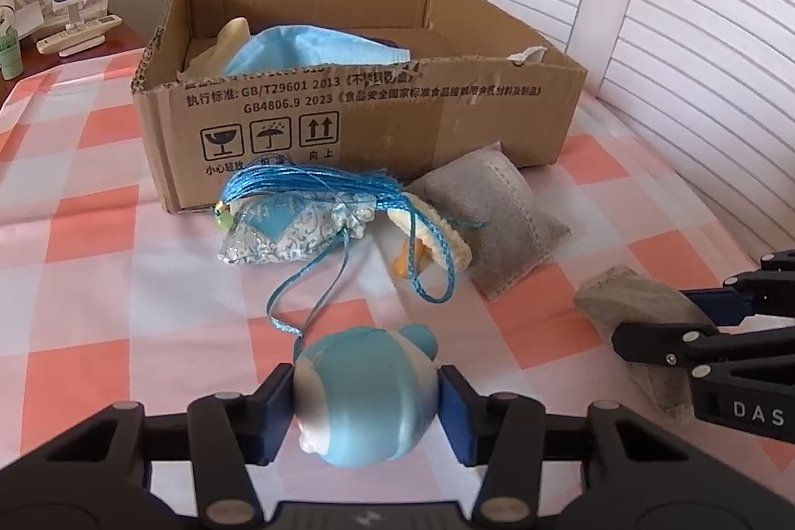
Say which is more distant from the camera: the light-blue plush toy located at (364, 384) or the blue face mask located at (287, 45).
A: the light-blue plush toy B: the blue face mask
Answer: B
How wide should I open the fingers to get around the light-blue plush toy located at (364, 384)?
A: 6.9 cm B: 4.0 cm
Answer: B
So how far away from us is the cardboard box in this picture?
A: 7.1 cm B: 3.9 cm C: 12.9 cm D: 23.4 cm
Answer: D
